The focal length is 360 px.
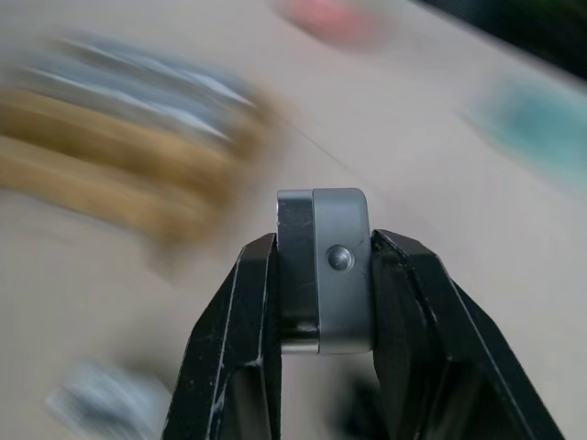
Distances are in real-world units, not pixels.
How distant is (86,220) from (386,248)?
0.749 ft

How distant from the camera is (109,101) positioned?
257 mm

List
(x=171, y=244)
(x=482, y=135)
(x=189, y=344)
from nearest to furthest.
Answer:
(x=189, y=344)
(x=171, y=244)
(x=482, y=135)

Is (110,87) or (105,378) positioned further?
(110,87)

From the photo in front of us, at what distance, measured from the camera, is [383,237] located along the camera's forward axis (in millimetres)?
87

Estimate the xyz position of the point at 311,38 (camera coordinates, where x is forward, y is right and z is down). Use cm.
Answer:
(44.9, 2.8, -22.6)

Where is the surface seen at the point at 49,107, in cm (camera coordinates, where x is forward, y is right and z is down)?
(25.4, -17.0, -7.9)

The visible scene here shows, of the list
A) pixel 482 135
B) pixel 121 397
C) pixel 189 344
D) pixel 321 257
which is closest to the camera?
pixel 189 344

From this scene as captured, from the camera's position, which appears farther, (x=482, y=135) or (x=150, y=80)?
(x=482, y=135)

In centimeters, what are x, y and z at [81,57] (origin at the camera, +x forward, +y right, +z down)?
(28.5, -16.5, -12.9)

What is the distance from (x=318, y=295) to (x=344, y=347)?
0.013m

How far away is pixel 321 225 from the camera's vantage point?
91mm

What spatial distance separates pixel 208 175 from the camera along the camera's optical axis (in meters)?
0.238

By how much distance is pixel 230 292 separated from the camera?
68mm

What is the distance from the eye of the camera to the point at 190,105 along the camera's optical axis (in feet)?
0.888

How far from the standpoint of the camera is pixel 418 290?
0.066 m

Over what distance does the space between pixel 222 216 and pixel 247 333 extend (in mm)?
180

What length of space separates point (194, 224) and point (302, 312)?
6.04 inches

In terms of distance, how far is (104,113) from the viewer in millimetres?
253

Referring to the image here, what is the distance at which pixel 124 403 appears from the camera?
0.175m

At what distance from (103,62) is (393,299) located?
0.993 ft

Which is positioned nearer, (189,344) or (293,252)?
(189,344)
